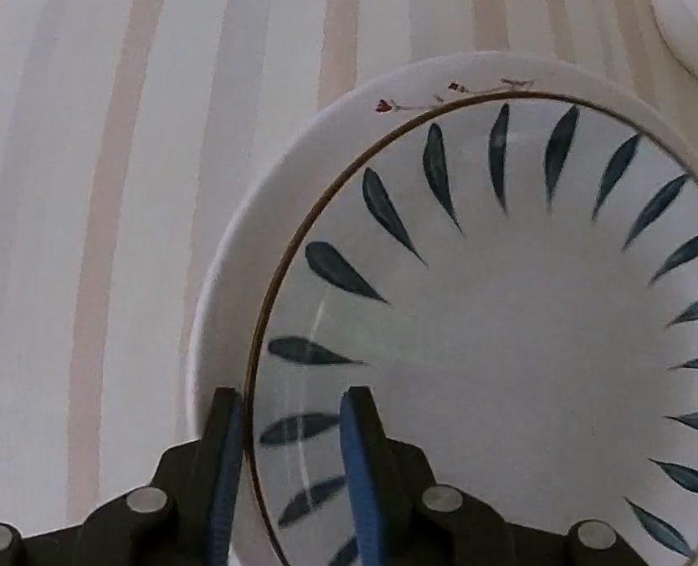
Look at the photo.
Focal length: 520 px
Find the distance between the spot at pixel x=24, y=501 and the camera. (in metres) Approx. 0.161 m.
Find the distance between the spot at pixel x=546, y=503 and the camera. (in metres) Approx. 0.159 m.
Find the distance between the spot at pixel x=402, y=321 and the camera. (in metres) Approx. 0.154 m.
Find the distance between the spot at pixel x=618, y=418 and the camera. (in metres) Approx. 0.169 m.
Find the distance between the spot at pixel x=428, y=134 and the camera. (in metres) Approx. 0.145 m.
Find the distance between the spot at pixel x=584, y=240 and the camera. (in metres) Approx. 0.174 m.
